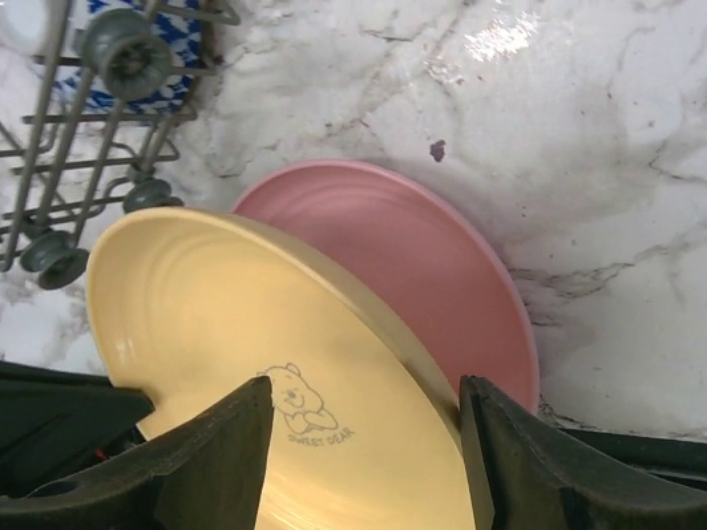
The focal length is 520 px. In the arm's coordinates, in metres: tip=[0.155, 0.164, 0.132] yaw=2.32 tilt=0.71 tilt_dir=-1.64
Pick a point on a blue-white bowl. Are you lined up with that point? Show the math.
Blue-white bowl: at (178, 32)
Going straight down, the gripper lands at: (494, 292)
Error right in the picture ≈ -0.161 m
Error up in the picture ≈ 0.116 m
Picture right, in the arm's axes = (cos(yaw), sin(yaw)) = (cos(2.32), sin(2.32)) = (-0.681, 0.732)
Picture up, in the arm's axes = (-sin(yaw), cos(yaw)) = (-0.732, -0.681)
Move = error right × picture right + error up × picture up = -0.161 × (-0.681, 0.732) + 0.116 × (-0.732, -0.681) = (0.025, -0.197) m
Target = tip + move = (0.155, 0.164) + (0.025, -0.197) = (0.180, -0.033) m
Length of the move = √(0.025² + (-0.197)²) = 0.199 m
Lined up (within 0.02 m)? 0.199 ≥ 0.02, so no
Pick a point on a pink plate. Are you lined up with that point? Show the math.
Pink plate: at (362, 213)
Going straight down, the gripper lands at: (494, 292)
Error right in the picture ≈ -0.070 m
Error up in the picture ≈ 0.030 m
Picture right, in the arm's axes = (cos(yaw), sin(yaw)) = (cos(2.32), sin(2.32)) = (-0.681, 0.732)
Picture up, in the arm's axes = (-sin(yaw), cos(yaw)) = (-0.732, -0.681)
Move = error right × picture right + error up × picture up = -0.070 × (-0.681, 0.732) + 0.030 × (-0.732, -0.681) = (0.026, -0.072) m
Target = tip + move = (0.155, 0.164) + (0.026, -0.072) = (0.181, 0.092) m
Length of the move = √(0.026² + (-0.072)²) = 0.077 m
Lined up (within 0.02 m)? 0.077 ≥ 0.02, so no
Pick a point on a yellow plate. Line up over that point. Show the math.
Yellow plate: at (207, 302)
Going straight down, the gripper lands at: (494, 292)
Error right in the picture ≈ -0.102 m
Error up in the picture ≈ 0.001 m
Picture right, in the arm's axes = (cos(yaw), sin(yaw)) = (cos(2.32), sin(2.32)) = (-0.681, 0.732)
Picture up, in the arm's axes = (-sin(yaw), cos(yaw)) = (-0.732, -0.681)
Move = error right × picture right + error up × picture up = -0.102 × (-0.681, 0.732) + 0.001 × (-0.732, -0.681) = (0.069, -0.075) m
Target = tip + move = (0.155, 0.164) + (0.069, -0.075) = (0.224, 0.089) m
Length of the move = √(0.069² + (-0.075)²) = 0.102 m
Lined up before the move (within 0.02 m)? 0.102 ≥ 0.02, so no
